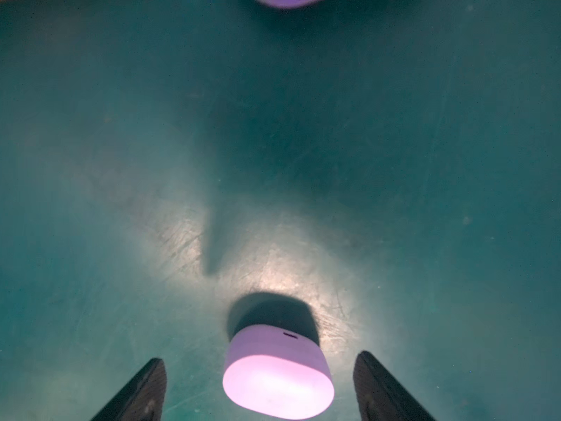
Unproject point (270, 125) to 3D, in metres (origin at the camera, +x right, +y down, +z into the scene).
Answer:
(-0.005, -0.032, 0.101)

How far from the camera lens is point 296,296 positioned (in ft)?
0.424

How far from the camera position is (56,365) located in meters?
0.136

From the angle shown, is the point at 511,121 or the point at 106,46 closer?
the point at 106,46

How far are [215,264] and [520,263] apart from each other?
15.4 centimetres

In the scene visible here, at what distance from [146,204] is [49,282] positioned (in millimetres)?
78

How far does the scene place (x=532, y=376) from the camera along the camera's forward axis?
0.520ft

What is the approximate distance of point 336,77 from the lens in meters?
0.098

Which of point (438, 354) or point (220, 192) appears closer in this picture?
point (220, 192)

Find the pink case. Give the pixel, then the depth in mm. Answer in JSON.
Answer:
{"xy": [277, 379], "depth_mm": 114}

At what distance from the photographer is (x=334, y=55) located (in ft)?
0.315

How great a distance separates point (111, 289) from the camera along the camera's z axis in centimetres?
12.0

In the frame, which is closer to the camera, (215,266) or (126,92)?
(126,92)

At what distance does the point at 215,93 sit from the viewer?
9.6cm

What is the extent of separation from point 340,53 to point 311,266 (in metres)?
0.086

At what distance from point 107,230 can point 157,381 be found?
73mm

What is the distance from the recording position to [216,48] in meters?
0.091

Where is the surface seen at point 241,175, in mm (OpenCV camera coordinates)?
(-18, -14, 107)
